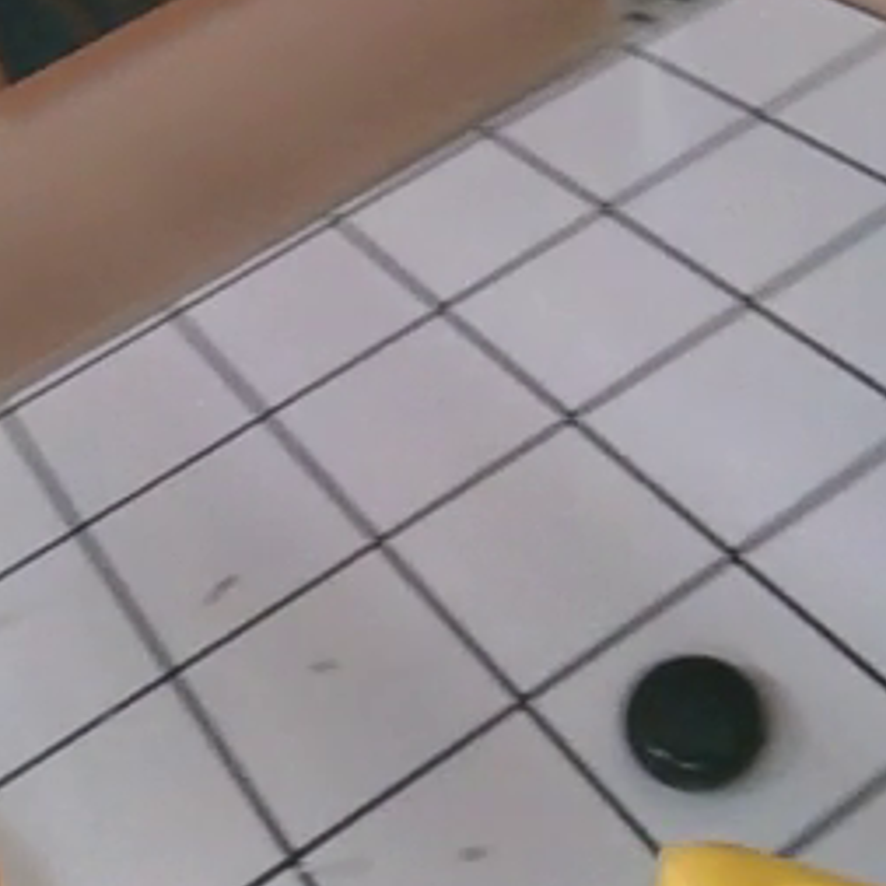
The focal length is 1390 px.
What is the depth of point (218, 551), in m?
0.595
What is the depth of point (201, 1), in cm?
72.9
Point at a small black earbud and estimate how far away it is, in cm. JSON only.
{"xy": [702, 719], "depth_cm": 46.1}
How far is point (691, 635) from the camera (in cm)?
50.7
